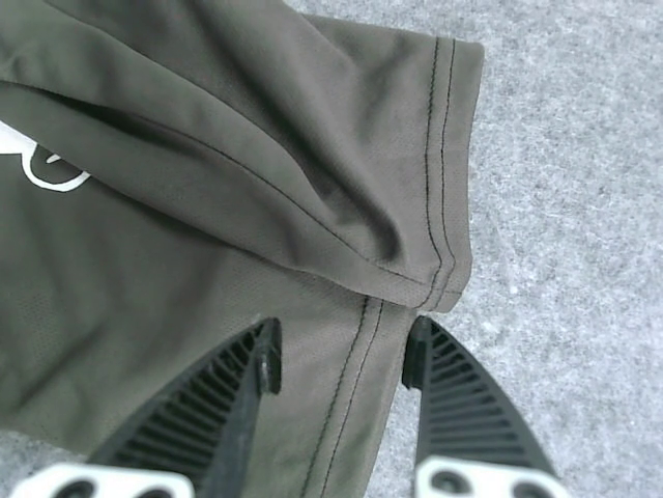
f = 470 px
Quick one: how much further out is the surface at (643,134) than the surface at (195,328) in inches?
1.5 inches
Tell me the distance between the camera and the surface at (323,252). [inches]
6.2 inches
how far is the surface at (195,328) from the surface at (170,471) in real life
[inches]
3.3 inches
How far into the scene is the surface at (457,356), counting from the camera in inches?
4.2 inches
